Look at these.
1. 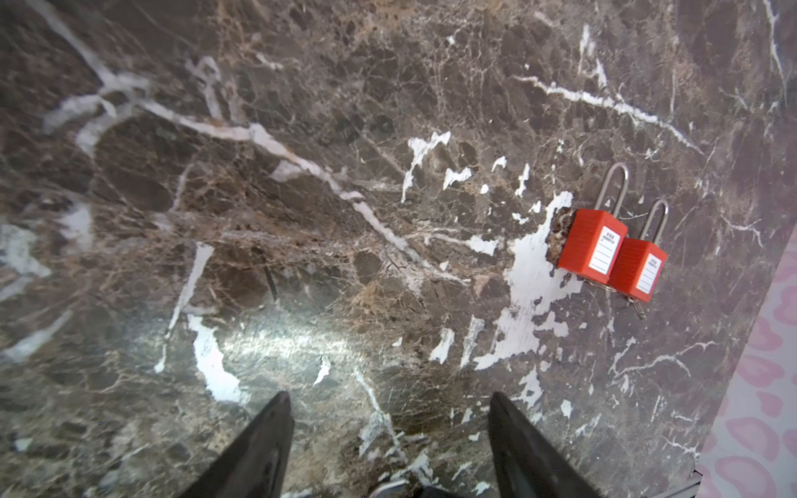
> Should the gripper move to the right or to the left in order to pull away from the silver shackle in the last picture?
Left
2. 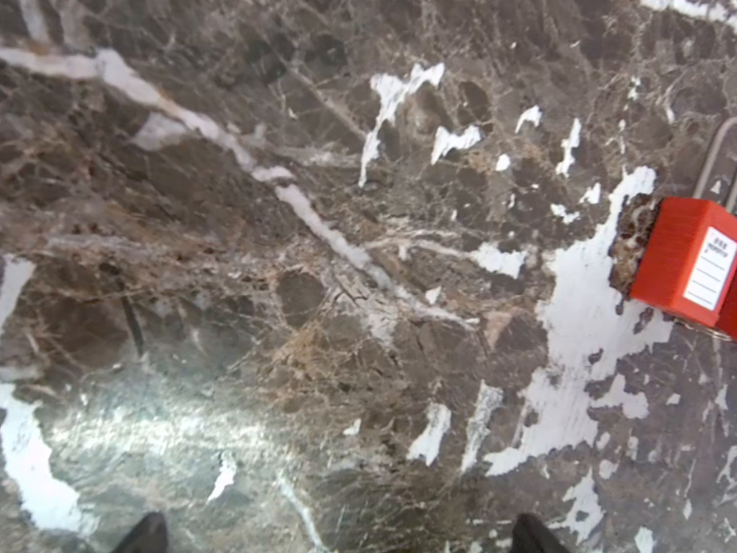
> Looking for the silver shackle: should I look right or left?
Right
